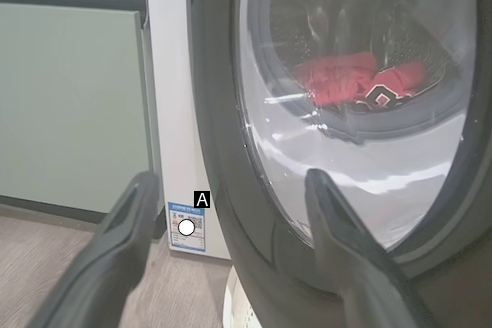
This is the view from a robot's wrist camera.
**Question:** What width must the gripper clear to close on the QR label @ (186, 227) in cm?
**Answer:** Roughly 7.2 cm

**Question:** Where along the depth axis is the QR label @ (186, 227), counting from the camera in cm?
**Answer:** Roughly 70.2 cm

